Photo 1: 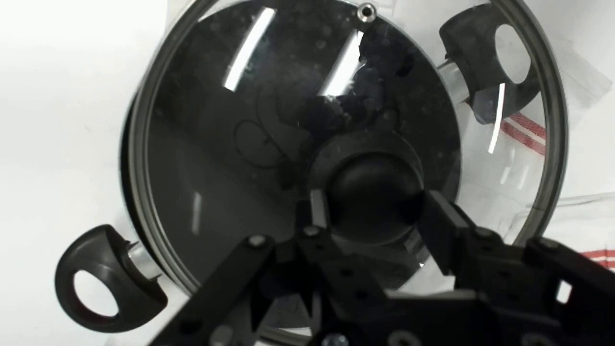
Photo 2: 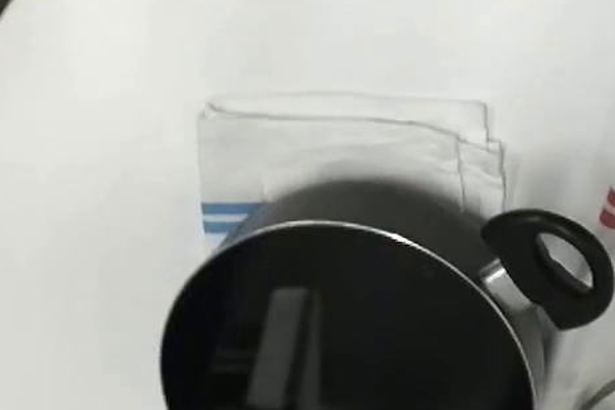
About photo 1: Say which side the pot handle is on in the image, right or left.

Left

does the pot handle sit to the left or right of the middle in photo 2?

Right

